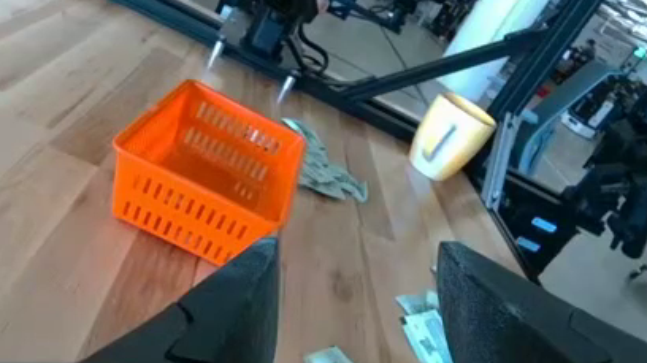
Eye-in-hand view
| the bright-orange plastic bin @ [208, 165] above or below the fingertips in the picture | above |
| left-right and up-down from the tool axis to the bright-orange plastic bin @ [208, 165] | left: 10.6 centimetres / down: 8.3 centimetres |
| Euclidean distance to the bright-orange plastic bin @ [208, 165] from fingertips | 34.8 centimetres |
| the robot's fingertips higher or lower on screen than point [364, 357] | higher |
